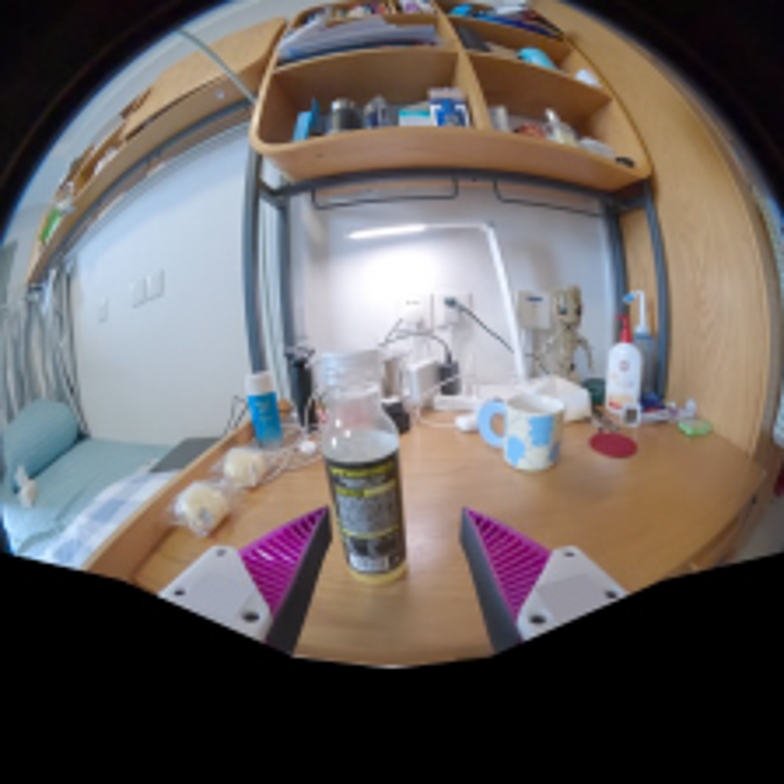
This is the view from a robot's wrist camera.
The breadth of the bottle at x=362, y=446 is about 4.4 centimetres.
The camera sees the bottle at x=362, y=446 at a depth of 18.1 centimetres.
